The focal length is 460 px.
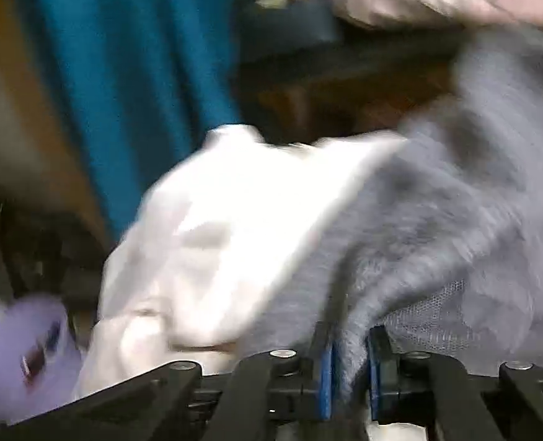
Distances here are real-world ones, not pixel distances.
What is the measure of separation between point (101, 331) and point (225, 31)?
41.8 centimetres

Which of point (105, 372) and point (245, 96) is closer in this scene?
point (105, 372)

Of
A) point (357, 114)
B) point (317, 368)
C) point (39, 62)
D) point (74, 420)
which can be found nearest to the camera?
point (74, 420)

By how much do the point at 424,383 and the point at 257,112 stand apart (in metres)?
0.570

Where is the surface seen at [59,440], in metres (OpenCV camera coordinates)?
(-0.037, 0.035, 0.066)

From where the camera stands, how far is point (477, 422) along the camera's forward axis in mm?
67

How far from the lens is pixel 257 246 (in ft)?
0.847

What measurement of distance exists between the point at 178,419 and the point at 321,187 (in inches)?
9.38

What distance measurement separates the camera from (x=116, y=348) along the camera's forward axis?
29.3cm

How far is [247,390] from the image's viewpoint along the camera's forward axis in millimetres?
86

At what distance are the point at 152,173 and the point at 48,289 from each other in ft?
3.109

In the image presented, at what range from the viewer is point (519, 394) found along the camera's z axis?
0.073 meters

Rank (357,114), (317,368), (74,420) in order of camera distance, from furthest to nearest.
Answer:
(357,114) → (317,368) → (74,420)

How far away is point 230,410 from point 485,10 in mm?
596

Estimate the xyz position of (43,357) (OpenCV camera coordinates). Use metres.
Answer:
(-0.738, 0.420, 1.307)

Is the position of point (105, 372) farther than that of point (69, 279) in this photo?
No

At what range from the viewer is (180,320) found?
255 mm

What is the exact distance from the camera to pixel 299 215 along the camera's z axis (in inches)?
10.83

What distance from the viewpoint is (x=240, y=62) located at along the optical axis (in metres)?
0.634

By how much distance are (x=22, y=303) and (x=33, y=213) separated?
35.8 cm

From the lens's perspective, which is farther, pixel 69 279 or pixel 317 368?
pixel 69 279

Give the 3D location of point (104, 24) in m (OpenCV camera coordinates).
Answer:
(-0.181, -0.202, 0.436)

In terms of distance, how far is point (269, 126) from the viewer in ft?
2.227
